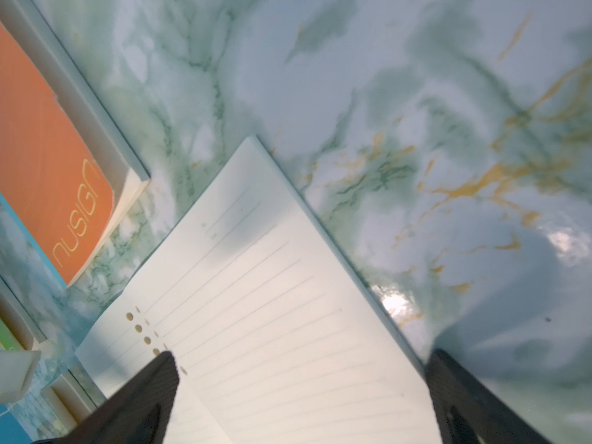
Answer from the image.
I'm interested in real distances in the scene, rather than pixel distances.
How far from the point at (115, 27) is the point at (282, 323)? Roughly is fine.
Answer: Around 14cm
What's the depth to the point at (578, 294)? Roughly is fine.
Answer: Around 7cm
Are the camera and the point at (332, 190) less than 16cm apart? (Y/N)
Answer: Y
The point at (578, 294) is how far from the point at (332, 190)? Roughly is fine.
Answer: Around 7cm
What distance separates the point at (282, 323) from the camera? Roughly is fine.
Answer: Around 12cm
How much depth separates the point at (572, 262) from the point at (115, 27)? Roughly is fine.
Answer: Around 3cm
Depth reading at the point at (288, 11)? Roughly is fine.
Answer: Around 8cm
